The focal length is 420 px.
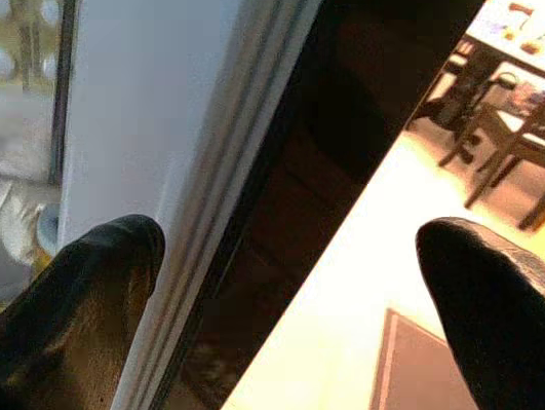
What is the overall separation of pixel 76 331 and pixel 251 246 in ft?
0.22

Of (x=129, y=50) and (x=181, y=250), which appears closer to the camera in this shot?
(x=129, y=50)

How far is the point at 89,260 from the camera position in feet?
0.23

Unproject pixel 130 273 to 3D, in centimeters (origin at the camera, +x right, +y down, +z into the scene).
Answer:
(-2.8, 1.3, 8.0)

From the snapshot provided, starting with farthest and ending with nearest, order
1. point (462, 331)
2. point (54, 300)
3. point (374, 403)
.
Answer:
point (374, 403)
point (462, 331)
point (54, 300)

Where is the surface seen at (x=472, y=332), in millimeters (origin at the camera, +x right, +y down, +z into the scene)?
(39, 25, 84)

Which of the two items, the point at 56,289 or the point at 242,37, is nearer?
the point at 56,289

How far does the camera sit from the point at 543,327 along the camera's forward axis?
66 mm

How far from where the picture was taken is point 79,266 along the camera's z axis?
0.07 m

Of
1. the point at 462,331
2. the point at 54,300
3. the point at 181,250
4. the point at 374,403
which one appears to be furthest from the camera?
the point at 374,403

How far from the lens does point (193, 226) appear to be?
11.8 cm

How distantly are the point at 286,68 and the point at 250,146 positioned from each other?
2.2 centimetres

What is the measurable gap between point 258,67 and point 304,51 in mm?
11

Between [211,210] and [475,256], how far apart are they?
6.6cm

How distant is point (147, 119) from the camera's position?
107 mm

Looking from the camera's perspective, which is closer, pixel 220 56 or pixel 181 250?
pixel 220 56

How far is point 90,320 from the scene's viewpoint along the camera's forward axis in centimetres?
6.3

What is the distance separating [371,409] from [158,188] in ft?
3.31

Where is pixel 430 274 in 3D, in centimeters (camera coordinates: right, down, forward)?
(3.6, 1.6, 9.8)

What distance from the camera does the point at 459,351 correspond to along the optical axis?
88 millimetres

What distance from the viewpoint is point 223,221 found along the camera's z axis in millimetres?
117

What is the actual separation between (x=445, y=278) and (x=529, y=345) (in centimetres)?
2.5

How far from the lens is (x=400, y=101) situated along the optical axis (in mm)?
99
